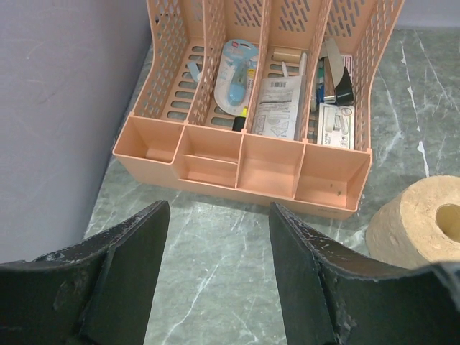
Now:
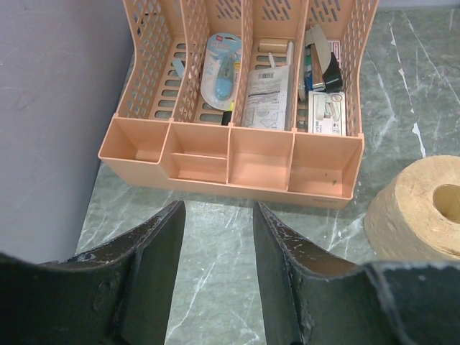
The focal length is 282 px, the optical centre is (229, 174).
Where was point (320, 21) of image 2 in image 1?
[335, 35]
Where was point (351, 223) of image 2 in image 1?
[353, 235]
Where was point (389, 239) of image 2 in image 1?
[390, 253]
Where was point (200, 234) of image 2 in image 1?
[206, 235]
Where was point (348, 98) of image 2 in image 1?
[357, 113]
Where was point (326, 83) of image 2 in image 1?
[337, 97]
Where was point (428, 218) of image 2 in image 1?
[430, 235]
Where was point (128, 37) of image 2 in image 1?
[144, 37]
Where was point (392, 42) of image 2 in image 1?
[403, 61]
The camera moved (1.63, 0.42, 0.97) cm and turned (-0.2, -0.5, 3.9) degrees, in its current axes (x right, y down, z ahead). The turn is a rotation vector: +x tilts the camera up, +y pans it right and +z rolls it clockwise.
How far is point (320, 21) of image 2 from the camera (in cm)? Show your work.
Match in image 1: (335, 35)
Lens distortion: small
With the camera's turn undone = (335, 35) rotated by (0.2, 0.5, -3.9) degrees = (328, 26)
Parallax in x = 328 - 320 = 8 px, too small to triangulate
Depth ≈ 47.9 cm
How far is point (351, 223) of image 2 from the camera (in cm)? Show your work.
Match in image 1: (353, 235)
Lens distortion: small
With the camera's turn undone = (353, 235) rotated by (0.2, 0.5, -3.9) degrees = (360, 226)
Parallax in x = 360 - 351 = 9 px, too small to triangulate
Depth ≈ 38.2 cm
